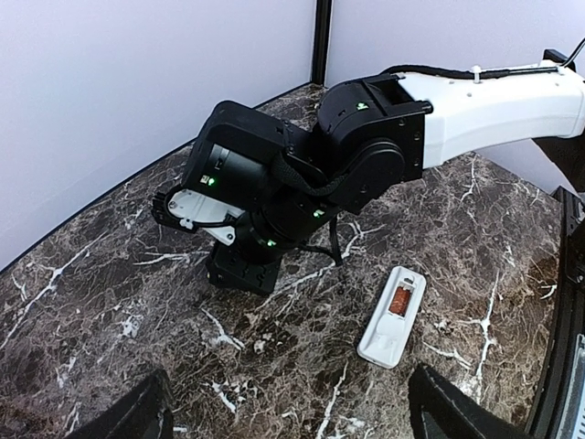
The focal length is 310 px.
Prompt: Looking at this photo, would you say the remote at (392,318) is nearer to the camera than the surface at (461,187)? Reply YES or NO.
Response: YES

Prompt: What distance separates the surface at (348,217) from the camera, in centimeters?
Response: 46.3 centimeters

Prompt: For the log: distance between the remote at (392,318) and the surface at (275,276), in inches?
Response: 5.6 inches

